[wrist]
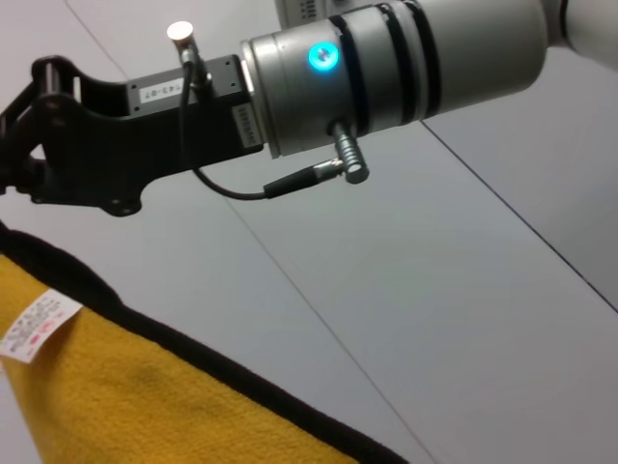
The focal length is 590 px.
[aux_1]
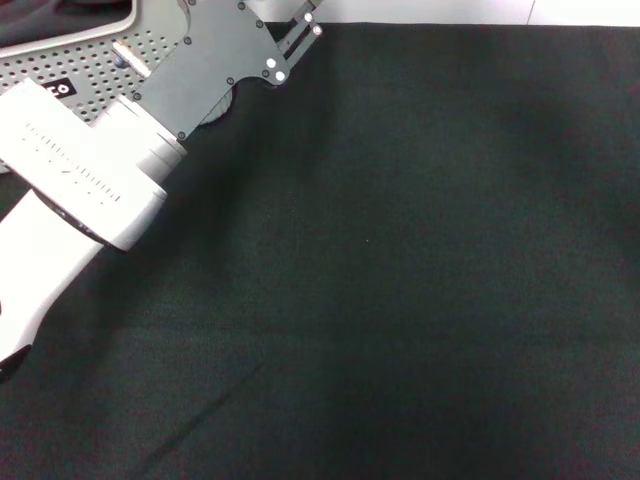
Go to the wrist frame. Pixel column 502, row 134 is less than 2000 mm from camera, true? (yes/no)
Yes.
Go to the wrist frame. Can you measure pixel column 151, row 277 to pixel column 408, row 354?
About 255 mm.
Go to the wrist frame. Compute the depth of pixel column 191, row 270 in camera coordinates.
Pixel column 191, row 270 sits about 558 mm away.
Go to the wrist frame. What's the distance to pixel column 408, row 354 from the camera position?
The depth is 572 mm.
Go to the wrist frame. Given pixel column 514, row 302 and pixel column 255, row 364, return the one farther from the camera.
Looks like pixel column 514, row 302.
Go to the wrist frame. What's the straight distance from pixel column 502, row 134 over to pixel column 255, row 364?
About 467 mm.
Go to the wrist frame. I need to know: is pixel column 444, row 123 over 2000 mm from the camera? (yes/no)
No.
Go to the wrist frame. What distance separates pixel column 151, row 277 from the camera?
538 mm from the camera.
